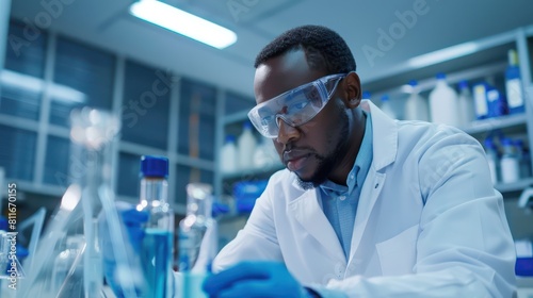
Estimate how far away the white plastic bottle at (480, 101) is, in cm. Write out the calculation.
Edge pixels: (479, 82), (481, 119)
Physical size ≈ 18.1 cm
Size in the image = sqrt((481 - 479)^2 + (119 - 82)^2) = 37 px
Focal length ≈ 500 px
Depth = focal length * physical size / size in the image = 500 * 18.1 / 37 = 244.6 cm
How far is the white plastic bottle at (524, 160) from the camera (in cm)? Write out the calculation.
Edge pixels: (520, 139), (527, 177)
Physical size ≈ 18.3 cm
Size in the image = sqrt((527 - 520)^2 + (177 - 139)^2) = 39 px
Depth = focal length * physical size / size in the image = 500 * 18.3 / 39 = 234.6 cm
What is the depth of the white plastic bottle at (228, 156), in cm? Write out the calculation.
Edge pixels: (228, 135), (228, 173)
Physical size ≈ 25.9 cm
Size in the image = 173 - 135 = 38 px
Depth = focal length * physical size / size in the image = 500 * 25.9 / 38 = 340.8 cm
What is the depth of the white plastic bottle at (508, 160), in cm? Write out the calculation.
Edge pixels: (507, 138), (510, 182)
Physical size ≈ 20.9 cm
Size in the image = sqrt((510 - 507)^2 + (182 - 138)^2) = 44 px
Depth = focal length * physical size / size in the image = 500 * 20.9 / 44 = 237.5 cm
